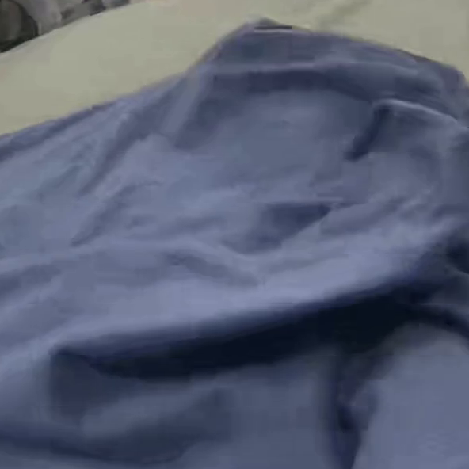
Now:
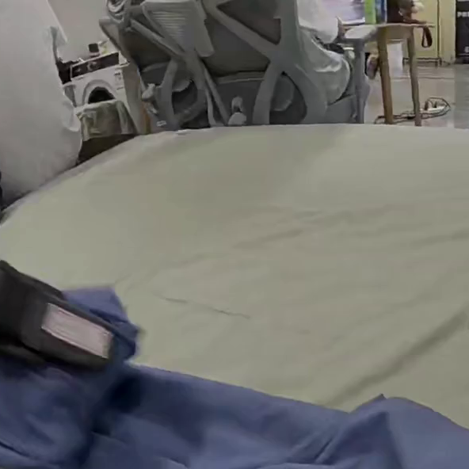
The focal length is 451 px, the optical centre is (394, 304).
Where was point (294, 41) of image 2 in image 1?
out of view
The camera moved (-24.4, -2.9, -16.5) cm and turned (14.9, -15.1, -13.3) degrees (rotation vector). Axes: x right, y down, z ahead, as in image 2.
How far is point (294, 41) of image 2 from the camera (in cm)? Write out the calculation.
Same point in image 1: out of view, so can't triangulate
Depth ≈ 112.2 cm
